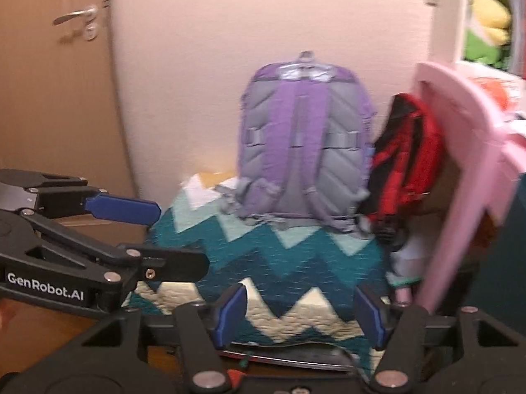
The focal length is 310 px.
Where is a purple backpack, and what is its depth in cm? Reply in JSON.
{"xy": [304, 146], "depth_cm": 73.4}
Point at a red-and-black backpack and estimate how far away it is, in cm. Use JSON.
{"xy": [410, 144], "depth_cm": 64.8}
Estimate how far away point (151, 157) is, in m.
1.008
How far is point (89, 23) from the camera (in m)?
0.619
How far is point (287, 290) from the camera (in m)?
0.614
